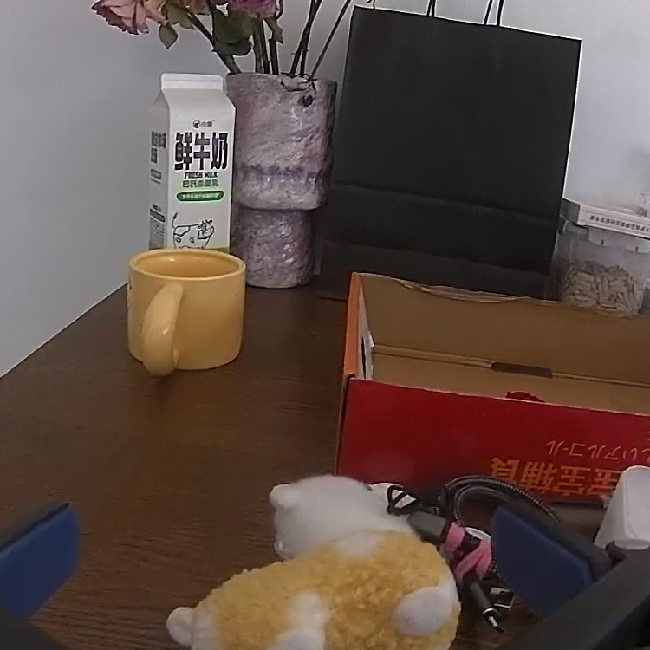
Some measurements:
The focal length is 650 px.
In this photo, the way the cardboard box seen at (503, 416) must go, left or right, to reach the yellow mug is left.
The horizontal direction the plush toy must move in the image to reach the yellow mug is left.
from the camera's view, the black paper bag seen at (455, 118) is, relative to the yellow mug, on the right.
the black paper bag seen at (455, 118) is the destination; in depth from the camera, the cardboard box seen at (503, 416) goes farther
